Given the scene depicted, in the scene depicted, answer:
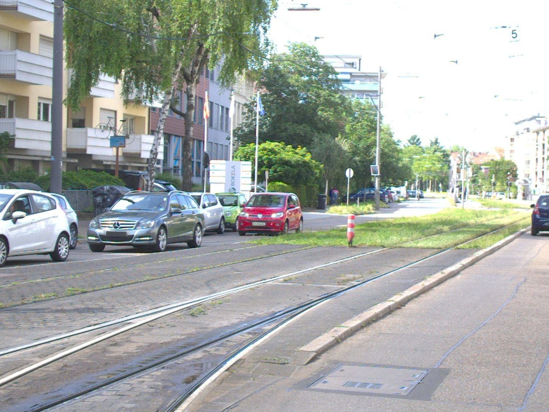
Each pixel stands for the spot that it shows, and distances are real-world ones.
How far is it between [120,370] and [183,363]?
56cm

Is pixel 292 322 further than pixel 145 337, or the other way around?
pixel 292 322

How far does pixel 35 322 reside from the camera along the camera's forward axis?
44.8 ft

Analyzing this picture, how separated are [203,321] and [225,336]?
1638mm

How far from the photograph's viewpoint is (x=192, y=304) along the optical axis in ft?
53.1

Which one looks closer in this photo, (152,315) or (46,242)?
(152,315)

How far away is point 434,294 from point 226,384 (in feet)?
29.9

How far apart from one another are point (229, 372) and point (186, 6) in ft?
111

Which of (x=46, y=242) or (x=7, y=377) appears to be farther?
(x=46, y=242)

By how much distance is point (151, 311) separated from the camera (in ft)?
50.1

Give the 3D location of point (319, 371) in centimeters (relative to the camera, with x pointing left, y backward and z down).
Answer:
(-38, -1095, 138)

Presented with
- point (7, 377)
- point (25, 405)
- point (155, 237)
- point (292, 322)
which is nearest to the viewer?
point (25, 405)

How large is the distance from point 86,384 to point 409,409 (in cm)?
241

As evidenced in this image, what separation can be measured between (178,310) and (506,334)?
3907mm

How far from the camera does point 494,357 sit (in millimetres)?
12132

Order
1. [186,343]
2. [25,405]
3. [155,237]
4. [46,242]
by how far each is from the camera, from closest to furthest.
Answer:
[25,405]
[186,343]
[46,242]
[155,237]

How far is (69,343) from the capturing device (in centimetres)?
1219

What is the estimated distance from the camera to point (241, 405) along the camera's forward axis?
356 inches

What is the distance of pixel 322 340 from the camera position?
12.5 m

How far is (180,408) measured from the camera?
8.86 m

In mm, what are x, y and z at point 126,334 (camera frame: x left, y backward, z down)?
(1470, -12911, 1264)

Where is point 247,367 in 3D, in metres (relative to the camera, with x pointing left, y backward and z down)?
(0.23, -10.84, 1.33)

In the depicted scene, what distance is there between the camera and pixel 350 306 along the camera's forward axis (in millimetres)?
16198
